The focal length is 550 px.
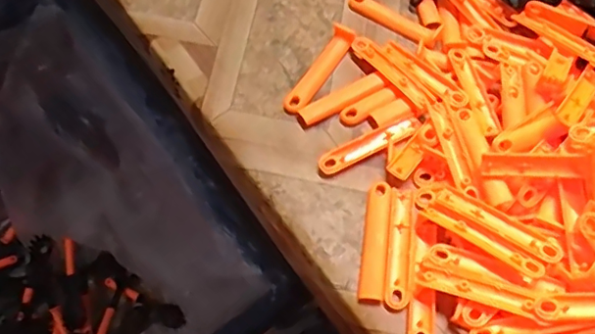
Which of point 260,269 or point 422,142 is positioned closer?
point 422,142

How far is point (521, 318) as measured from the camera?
0.285 metres

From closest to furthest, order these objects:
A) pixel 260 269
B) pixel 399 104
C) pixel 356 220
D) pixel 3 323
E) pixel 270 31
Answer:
pixel 356 220 < pixel 399 104 < pixel 270 31 < pixel 260 269 < pixel 3 323

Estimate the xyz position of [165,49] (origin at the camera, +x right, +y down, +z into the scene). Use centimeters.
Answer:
(-9.4, -8.4, 40.8)

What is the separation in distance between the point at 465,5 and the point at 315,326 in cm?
28.3

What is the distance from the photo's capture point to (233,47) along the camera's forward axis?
40.8 cm

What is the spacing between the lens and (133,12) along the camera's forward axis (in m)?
0.424

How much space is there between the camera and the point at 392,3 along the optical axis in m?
0.422

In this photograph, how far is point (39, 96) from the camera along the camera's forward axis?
0.905m

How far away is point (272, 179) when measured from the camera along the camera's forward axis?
35.6 cm

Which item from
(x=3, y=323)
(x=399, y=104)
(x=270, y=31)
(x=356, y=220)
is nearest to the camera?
(x=356, y=220)

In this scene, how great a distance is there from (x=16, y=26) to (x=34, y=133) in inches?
7.79

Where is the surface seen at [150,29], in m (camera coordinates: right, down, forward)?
(-0.106, -0.100, 0.416)

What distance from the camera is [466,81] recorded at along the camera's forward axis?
1.227 ft

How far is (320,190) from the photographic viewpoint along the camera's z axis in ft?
1.145

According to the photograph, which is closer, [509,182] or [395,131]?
[509,182]

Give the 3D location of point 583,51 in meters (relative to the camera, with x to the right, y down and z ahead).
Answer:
(0.192, -0.078, 0.355)

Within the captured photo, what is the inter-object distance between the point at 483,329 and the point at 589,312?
56mm

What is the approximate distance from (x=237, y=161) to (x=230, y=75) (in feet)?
0.225

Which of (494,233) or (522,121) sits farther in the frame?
(522,121)

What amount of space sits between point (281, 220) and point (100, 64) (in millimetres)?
572

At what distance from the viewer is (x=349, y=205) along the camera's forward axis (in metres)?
0.344

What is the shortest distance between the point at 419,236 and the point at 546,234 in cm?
7.4
